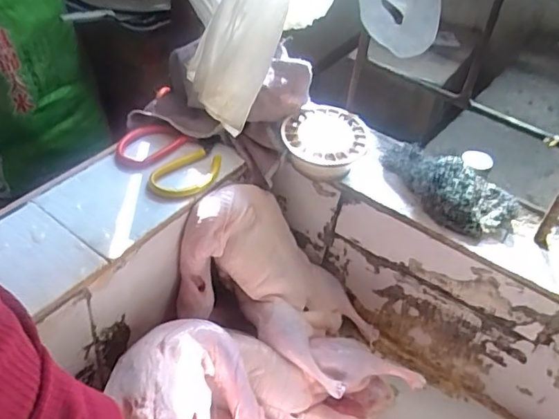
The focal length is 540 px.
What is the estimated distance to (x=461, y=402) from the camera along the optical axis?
0.656 metres

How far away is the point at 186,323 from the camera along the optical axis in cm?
55.1

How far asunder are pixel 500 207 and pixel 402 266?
12.3 cm

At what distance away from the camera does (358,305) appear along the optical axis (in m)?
0.691

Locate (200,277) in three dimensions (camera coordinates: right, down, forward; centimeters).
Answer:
(-8.6, 7.4, 58.5)

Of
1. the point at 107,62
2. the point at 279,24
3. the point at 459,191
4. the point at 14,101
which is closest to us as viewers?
the point at 279,24

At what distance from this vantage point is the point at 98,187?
527 millimetres

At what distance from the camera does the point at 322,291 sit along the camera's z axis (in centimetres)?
66.2

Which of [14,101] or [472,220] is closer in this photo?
[472,220]

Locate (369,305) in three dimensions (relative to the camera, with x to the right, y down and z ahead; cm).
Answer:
(11.4, 12.1, 68.0)

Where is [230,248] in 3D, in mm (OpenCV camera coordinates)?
(-53, 42, 575)

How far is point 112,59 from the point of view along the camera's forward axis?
1.344m

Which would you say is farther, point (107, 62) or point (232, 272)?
point (107, 62)

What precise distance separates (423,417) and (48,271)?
1.476 feet

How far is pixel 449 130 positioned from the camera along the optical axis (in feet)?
3.057

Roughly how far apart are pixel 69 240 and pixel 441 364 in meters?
0.458

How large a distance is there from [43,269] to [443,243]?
0.382 m

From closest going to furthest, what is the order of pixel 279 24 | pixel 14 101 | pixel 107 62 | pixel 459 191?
pixel 279 24
pixel 459 191
pixel 14 101
pixel 107 62

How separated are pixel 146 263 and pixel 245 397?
6.75 inches

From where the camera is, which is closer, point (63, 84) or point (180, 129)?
point (180, 129)

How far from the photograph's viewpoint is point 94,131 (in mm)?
1323

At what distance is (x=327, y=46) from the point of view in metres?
1.289

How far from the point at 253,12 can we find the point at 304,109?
8.00 inches
